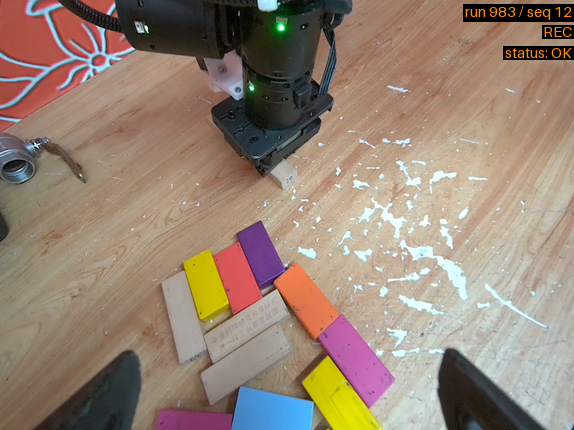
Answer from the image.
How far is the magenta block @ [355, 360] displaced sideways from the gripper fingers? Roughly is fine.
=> 5 cm right
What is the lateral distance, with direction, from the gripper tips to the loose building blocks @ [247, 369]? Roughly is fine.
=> 3 cm left
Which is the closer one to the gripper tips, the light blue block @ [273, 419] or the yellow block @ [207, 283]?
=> the light blue block
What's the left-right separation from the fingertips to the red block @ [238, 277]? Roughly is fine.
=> 5 cm left
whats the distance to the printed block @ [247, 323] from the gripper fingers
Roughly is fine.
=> 19 cm
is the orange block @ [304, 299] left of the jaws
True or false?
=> false
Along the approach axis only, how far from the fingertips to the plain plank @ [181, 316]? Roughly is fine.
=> 14 cm
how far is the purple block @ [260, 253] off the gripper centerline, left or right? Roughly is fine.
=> 3 cm left
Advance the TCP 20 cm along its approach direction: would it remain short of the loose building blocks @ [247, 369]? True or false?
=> false
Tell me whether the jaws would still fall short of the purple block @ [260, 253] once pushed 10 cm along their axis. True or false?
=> true
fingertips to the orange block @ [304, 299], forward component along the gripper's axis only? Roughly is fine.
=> 14 cm
